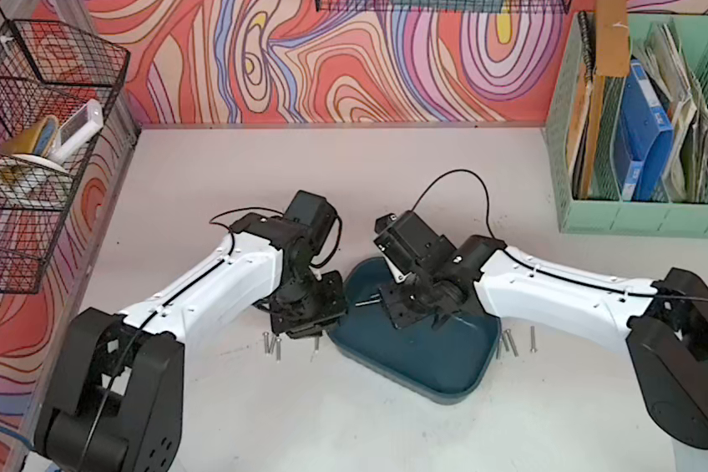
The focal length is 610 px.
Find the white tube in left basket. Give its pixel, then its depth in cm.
(77, 131), 75.6 cm
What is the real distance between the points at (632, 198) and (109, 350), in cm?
82.7
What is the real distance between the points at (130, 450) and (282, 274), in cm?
22.9
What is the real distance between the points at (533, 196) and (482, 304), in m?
0.510
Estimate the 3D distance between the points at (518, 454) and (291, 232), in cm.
46.3
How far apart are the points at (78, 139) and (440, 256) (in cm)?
46.6
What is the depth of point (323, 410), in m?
0.883
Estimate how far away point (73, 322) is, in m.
0.476
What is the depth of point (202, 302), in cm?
53.3
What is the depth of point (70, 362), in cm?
46.7
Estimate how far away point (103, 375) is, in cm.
50.8
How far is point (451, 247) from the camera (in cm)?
72.9
